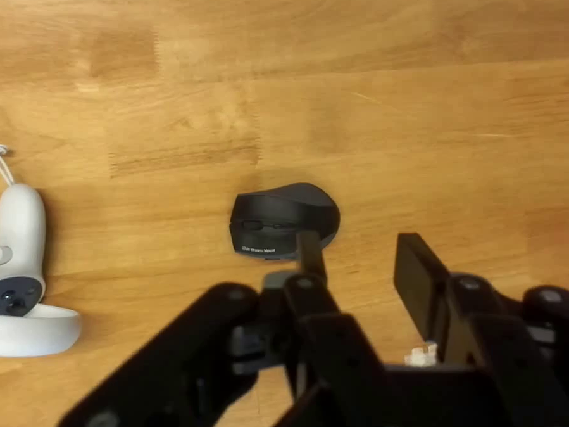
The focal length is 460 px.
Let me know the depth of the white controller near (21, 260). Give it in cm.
36.2 cm
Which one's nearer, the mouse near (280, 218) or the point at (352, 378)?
the point at (352, 378)
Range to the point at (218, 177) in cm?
42.3 cm
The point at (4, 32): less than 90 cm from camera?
yes
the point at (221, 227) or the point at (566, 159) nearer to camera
the point at (221, 227)
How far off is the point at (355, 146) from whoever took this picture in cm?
44.7 cm
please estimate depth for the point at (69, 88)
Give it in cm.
38.8 cm
